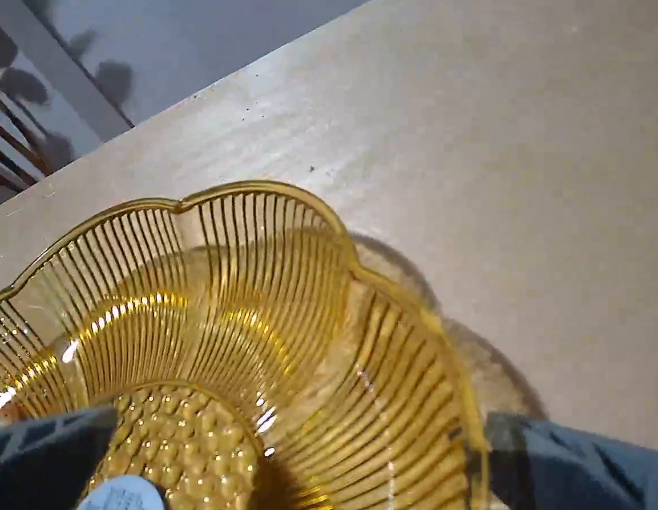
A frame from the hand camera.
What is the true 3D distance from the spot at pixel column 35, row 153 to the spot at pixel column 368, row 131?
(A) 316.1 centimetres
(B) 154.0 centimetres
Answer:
B
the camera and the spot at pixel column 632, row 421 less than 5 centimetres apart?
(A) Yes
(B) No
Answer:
B
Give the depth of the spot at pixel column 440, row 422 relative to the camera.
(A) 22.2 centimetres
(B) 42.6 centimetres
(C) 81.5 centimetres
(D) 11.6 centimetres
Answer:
D
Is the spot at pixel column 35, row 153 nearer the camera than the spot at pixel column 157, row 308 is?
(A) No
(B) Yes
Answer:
A
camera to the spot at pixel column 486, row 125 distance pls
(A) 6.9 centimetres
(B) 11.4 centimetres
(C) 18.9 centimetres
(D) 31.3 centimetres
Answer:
C
